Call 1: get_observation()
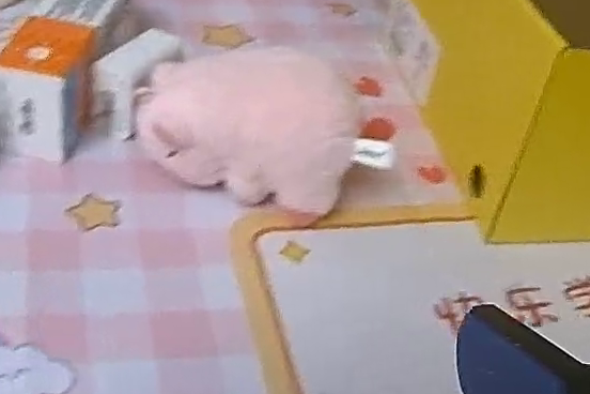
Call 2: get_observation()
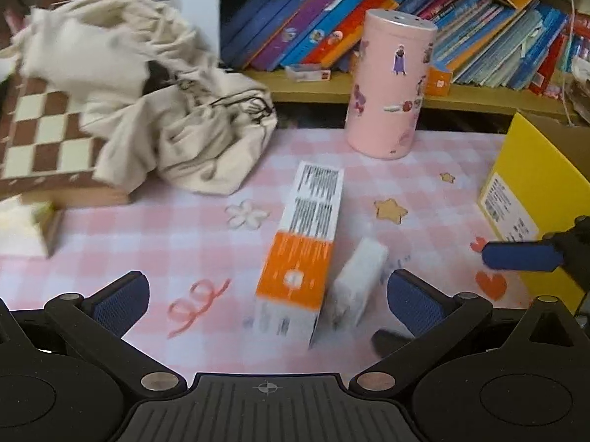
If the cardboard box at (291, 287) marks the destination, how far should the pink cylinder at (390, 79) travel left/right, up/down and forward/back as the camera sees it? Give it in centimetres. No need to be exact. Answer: left by 11cm, then down by 17cm, then back by 15cm
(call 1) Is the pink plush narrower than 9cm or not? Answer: yes
